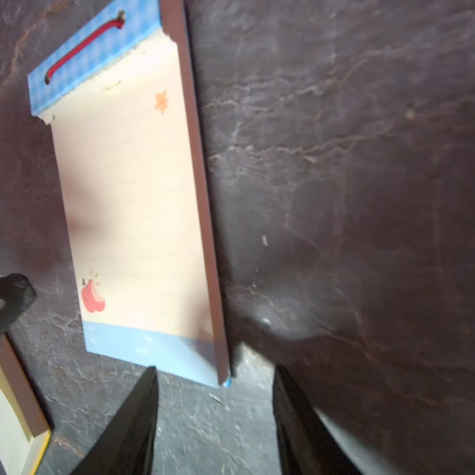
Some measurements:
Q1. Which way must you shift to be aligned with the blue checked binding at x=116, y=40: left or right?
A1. left

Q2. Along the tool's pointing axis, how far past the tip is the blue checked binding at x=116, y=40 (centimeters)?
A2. ~6.1 centimeters

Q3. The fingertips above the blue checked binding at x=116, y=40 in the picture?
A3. no

